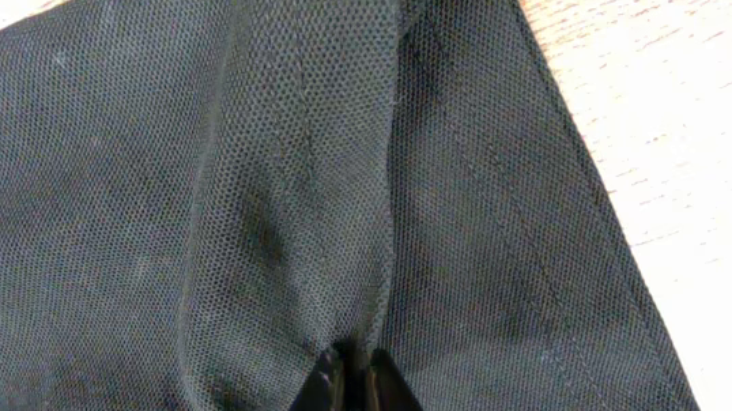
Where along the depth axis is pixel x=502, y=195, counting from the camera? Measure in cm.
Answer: 9.1 centimeters
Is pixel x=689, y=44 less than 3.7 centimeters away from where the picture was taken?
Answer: no
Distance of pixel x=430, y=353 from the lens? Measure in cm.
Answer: 9.8 centimeters
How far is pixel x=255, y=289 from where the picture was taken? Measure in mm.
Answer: 92 millimeters
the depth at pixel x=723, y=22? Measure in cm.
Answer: 8.2 centimeters
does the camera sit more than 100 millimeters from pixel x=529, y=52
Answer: no
